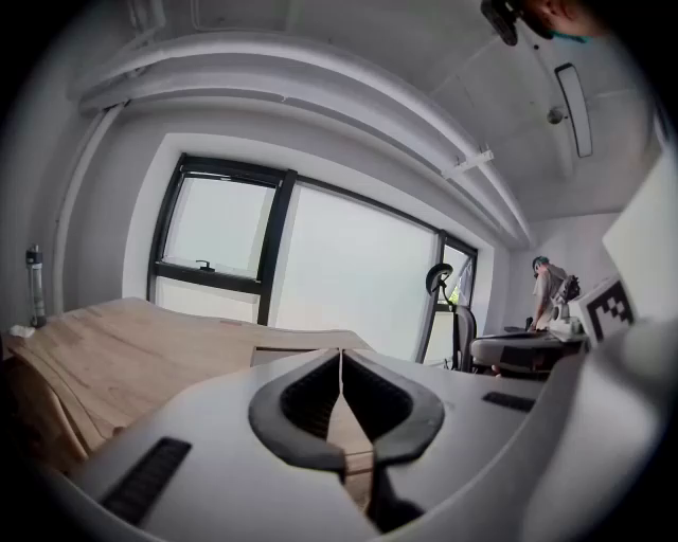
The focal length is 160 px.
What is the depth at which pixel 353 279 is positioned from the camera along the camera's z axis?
1.386 meters

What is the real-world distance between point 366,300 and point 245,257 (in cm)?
107.0

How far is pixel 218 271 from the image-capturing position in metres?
1.022

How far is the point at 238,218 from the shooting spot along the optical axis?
3.463 feet

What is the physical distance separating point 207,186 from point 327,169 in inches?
37.07

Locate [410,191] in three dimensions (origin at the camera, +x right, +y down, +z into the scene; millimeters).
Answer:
(576, -639, 1145)

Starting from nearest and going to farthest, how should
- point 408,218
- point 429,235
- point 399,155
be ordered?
point 399,155
point 408,218
point 429,235

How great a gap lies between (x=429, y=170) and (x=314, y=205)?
3.323 ft

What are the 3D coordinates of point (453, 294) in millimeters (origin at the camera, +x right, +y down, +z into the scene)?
(1659, 353, 2004)

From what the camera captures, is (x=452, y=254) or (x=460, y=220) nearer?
(x=460, y=220)

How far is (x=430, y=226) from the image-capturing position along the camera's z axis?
5.319 feet

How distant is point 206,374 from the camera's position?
319 millimetres

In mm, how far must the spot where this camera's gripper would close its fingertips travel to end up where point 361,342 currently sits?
762

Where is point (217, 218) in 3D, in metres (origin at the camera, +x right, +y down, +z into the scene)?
(-0.905, -0.389, 1.000)

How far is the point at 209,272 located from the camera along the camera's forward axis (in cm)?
96.9

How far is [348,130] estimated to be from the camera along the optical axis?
893 mm

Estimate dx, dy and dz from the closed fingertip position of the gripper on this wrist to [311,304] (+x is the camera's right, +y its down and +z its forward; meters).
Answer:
(-0.226, 0.223, 1.161)

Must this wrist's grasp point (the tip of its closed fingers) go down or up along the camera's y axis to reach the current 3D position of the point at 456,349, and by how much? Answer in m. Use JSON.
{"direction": "down", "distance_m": 0.443}

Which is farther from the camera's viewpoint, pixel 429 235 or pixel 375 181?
pixel 429 235

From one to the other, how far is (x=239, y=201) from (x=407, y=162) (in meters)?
1.341

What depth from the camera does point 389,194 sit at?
121.2cm

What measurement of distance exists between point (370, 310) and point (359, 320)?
0.135 metres

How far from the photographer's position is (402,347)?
1610 mm

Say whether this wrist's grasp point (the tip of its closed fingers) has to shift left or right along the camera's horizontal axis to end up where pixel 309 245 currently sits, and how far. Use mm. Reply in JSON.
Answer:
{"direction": "left", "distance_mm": 238}

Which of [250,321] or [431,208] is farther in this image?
[431,208]

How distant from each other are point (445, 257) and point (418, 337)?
1.055m

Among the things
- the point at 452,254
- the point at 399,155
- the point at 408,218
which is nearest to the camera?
the point at 399,155
